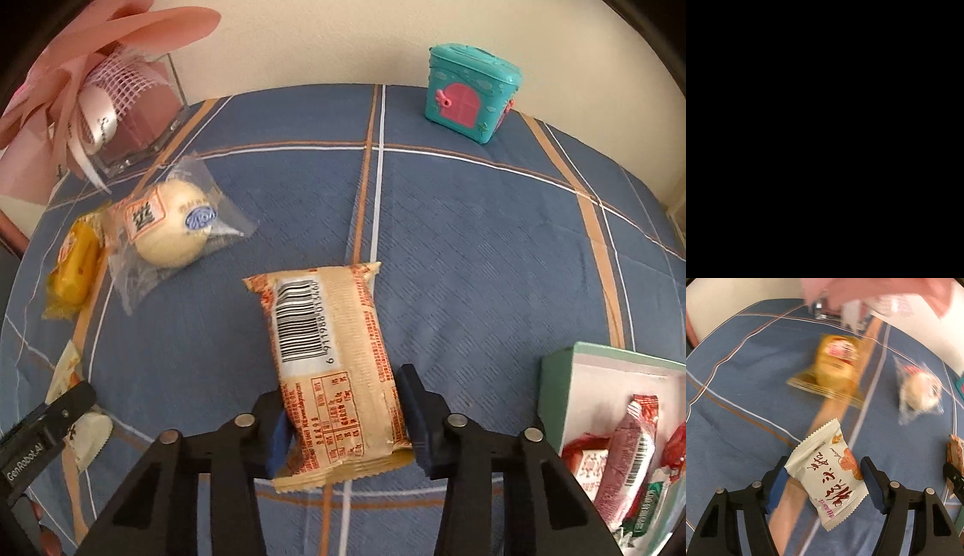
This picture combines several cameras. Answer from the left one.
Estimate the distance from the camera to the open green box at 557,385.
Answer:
Roughly 9.9 cm.
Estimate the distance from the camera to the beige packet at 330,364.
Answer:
Roughly 9.7 cm.
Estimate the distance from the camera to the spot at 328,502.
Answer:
Roughly 10.2 cm.
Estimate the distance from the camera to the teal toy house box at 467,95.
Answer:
Roughly 15.8 cm.
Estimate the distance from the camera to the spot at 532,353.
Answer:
Roughly 12.4 cm.
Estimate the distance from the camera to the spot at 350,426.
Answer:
Roughly 8.7 cm.
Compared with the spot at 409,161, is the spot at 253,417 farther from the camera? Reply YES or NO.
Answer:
NO.
